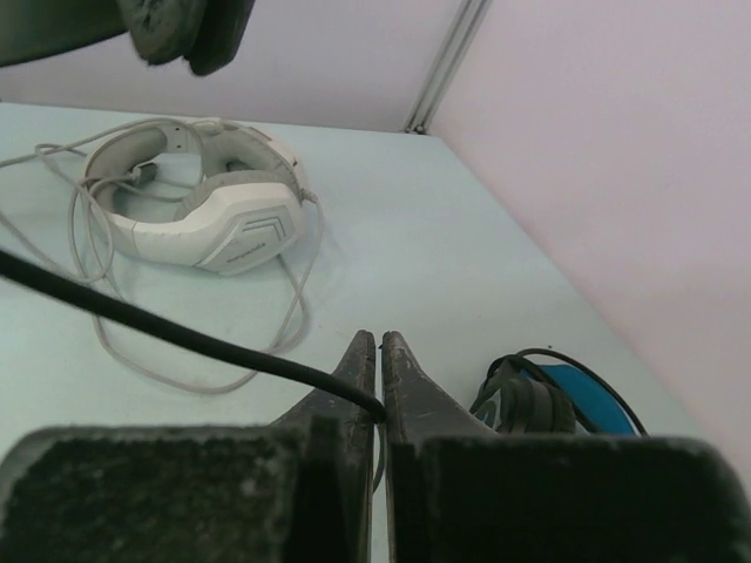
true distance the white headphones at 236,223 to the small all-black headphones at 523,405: 28 cm.
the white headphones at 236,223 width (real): 20 cm.
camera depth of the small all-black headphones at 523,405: 39 cm.
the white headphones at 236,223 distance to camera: 43 cm.
